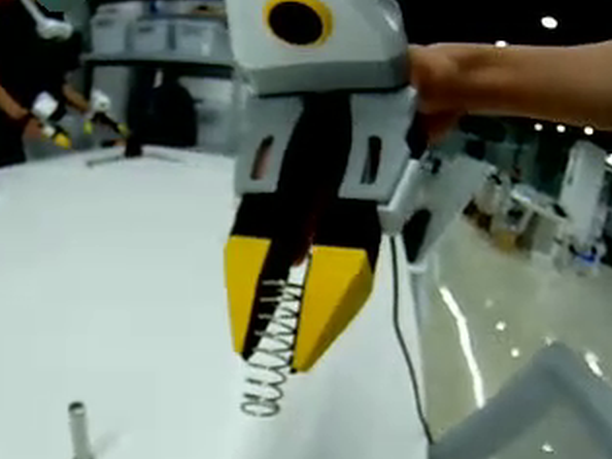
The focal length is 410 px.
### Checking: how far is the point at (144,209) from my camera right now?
About 83 cm

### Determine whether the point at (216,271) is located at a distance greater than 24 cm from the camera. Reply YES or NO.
YES

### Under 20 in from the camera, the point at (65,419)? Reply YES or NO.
YES

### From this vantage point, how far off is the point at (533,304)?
About 361 cm

